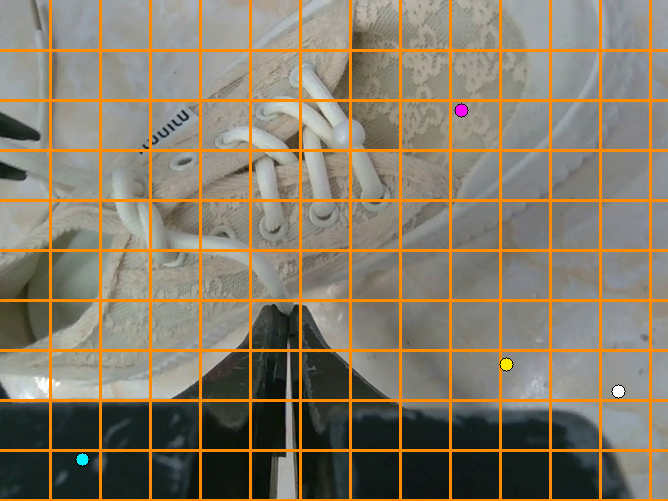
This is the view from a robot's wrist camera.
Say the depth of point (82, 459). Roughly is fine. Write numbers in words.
Three centimetres.
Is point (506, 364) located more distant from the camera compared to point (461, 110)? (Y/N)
Y.
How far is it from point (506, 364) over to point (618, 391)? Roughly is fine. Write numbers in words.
Four centimetres.
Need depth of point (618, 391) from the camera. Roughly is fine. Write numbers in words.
Sixteen centimetres.
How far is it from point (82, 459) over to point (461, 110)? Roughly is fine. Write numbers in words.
Thirteen centimetres.
